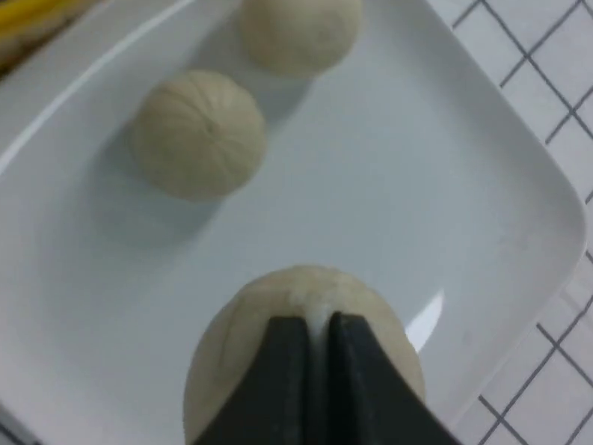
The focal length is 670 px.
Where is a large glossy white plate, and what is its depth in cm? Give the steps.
Pixel: (410, 191)
Edges: (20, 419), (469, 56)
Size in the image = sqrt((469 - 20)^2 + (419 - 56)^2) = 577 px
Real size: about 25.4 cm
Distance = focal length * real size / size in the image = 670 * 25.4 / 577 = 29.5 cm
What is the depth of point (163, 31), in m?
0.278
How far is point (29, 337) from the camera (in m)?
0.258
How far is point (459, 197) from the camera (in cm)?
32.9
